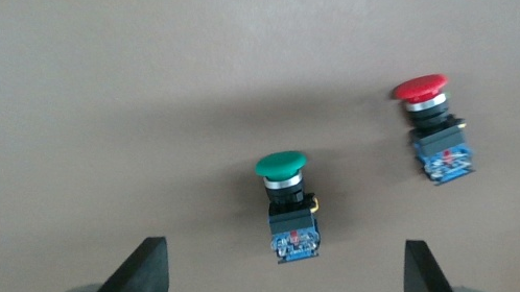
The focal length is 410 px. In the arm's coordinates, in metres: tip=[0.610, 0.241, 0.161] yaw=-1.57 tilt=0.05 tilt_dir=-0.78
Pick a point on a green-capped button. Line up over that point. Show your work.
Green-capped button: pixel (278, 167)
Going straight down, the gripper lands at: (294, 168)
Gap right in the image ≈ -0.012 m
Gap up in the image ≈ 0.001 m
Image right, in the arm's axes = (cos(yaw), sin(yaw)) = (cos(-1.57), sin(-1.57)) = (0.001, -1.000)
Image up, in the arm's axes = (-sin(yaw), cos(yaw)) = (1.000, 0.001)
Move = gap right × image right + gap up × image up = -0.012 × (0.001, -1.000) + 0.001 × (1.000, 0.001) = (0.001, 0.012) m
New position = tip + move = (0.610, 0.241) + (0.001, 0.012) = (0.611, 0.253) m
Length of the move = √(0.001² + 0.012²) = 0.012 m
Lined up already (within 0.02 m)? 0.012 < 0.02, so yes
